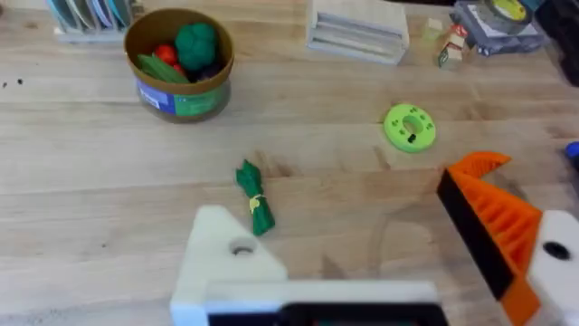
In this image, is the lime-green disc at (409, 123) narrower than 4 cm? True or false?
False
